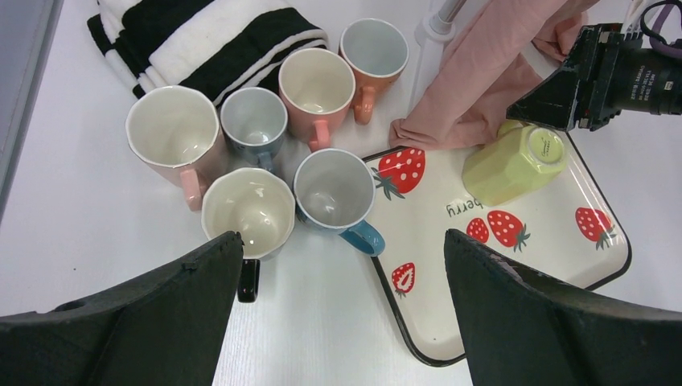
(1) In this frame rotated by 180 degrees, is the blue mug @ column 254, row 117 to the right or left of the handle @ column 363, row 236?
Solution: right
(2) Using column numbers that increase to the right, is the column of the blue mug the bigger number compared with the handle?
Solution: no
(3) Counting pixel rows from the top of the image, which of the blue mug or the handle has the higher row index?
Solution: the handle
